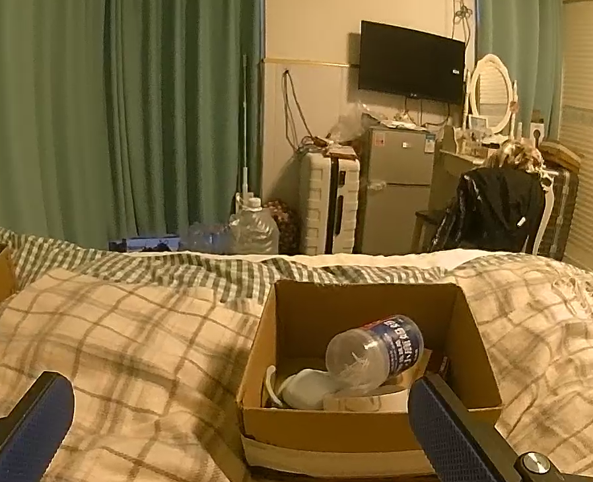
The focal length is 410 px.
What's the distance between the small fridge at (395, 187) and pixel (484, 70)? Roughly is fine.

approx. 112 centimetres

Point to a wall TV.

(411, 61)

